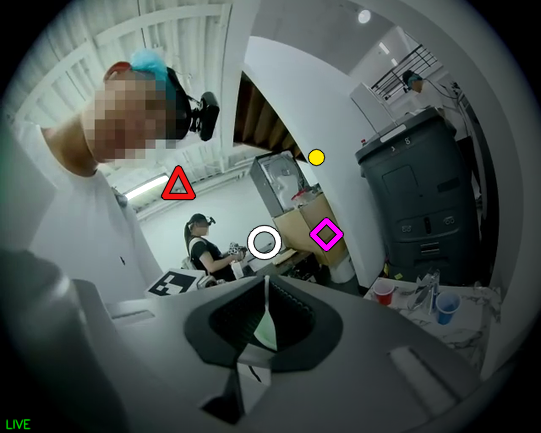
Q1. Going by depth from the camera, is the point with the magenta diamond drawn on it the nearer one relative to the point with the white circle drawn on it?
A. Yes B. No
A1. A

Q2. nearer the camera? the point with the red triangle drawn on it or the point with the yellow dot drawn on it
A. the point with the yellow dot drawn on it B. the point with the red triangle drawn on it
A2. A

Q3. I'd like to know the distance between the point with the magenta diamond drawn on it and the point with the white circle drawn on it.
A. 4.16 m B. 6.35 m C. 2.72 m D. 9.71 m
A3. C

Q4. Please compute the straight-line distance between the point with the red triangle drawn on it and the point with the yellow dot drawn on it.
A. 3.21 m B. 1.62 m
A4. A

